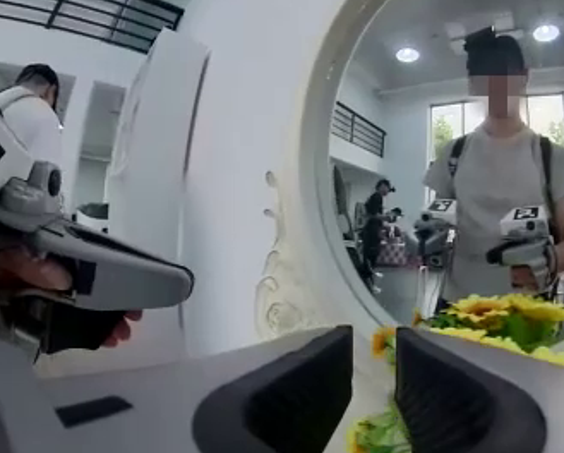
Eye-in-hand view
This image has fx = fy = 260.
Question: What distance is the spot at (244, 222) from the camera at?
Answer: 27.2 in

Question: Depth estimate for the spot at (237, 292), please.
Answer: 28.5 in

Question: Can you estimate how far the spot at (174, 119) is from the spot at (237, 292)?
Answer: 34.4 in

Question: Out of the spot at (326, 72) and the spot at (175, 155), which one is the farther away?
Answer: the spot at (175, 155)

